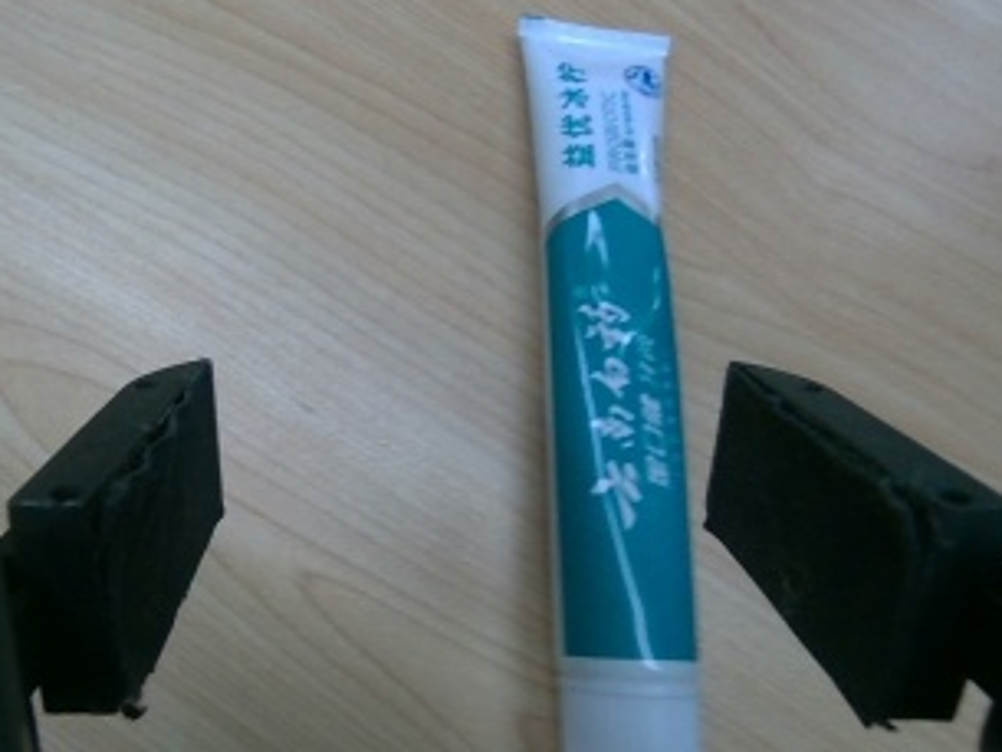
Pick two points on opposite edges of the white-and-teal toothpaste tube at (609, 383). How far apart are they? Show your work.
True size ≈ 3.1 cm
Edge pixels: (549, 386), (677, 380)
Size in pixels = √((677 − 549)² + (386 − 380)²) = 128 px
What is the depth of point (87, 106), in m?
0.193
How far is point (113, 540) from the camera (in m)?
0.067
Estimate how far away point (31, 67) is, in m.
0.195
